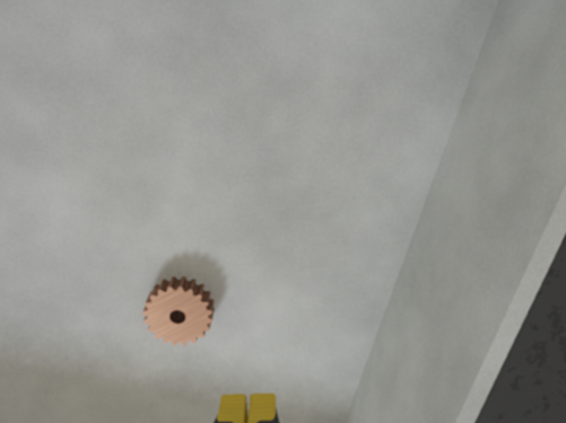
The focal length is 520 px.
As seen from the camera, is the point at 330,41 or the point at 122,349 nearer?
the point at 330,41

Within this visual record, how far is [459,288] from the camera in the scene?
169 millimetres

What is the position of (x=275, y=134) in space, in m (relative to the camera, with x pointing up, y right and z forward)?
(0.030, -0.003, 0.203)

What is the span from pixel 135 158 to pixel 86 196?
27 millimetres

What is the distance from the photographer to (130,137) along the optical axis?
0.665ft

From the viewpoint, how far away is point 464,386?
15.2cm

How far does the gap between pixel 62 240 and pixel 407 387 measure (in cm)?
15.1

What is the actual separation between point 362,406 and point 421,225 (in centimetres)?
8.9

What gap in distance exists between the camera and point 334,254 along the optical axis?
0.731 feet

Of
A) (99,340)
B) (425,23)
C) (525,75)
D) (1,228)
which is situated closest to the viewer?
(525,75)

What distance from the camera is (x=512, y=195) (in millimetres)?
149

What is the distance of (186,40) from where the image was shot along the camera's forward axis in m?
0.190

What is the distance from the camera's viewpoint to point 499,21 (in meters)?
0.182

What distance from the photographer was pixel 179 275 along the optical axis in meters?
0.225

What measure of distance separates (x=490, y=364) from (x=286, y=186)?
10.2 cm

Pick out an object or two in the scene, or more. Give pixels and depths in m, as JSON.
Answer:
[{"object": "bin", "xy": [273, 192], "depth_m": 0.212}, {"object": "gear", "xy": [174, 319], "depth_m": 0.225}]

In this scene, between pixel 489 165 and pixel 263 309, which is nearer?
pixel 489 165

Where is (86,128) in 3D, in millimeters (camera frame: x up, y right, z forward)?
(33, -76, 201)
